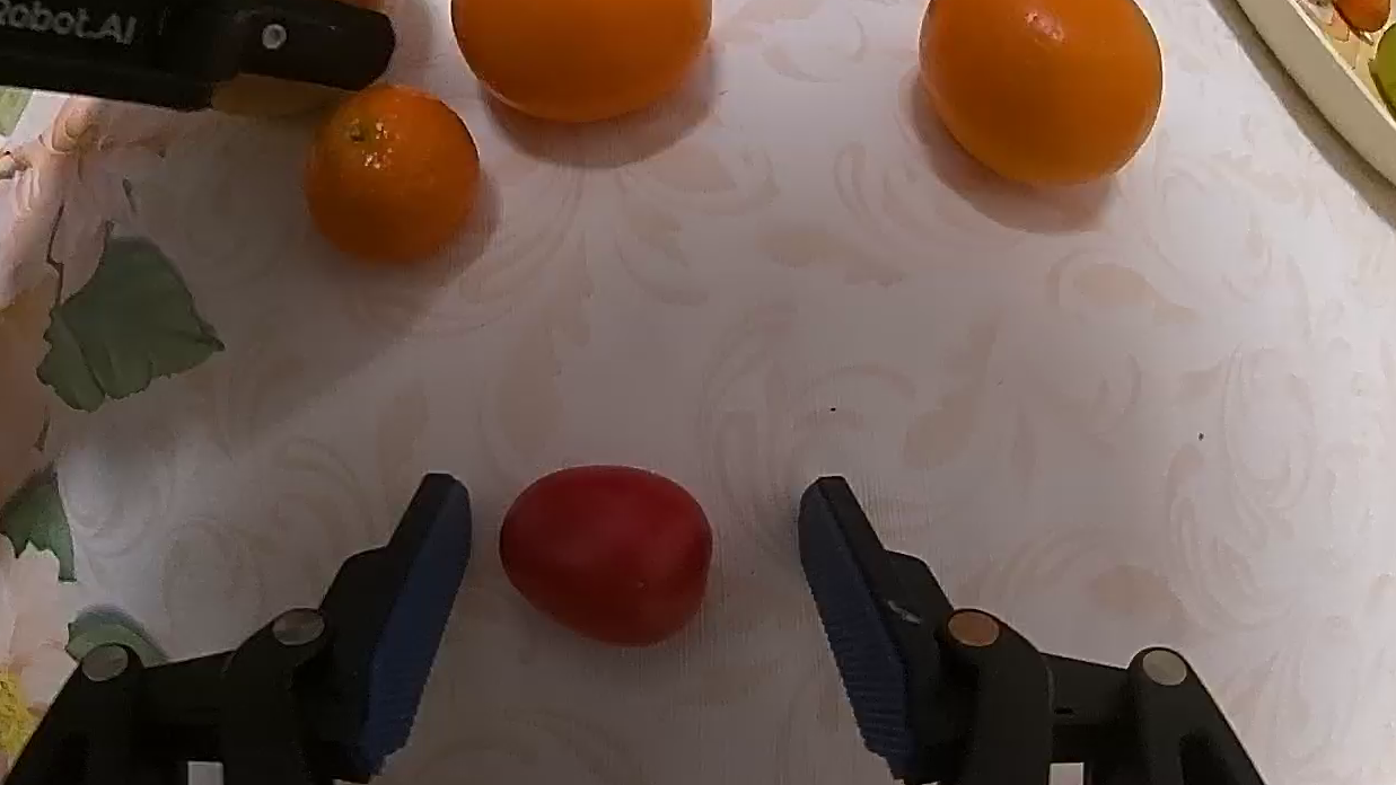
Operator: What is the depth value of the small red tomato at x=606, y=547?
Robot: About 3.9 in
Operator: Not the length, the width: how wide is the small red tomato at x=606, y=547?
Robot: About 1.3 in
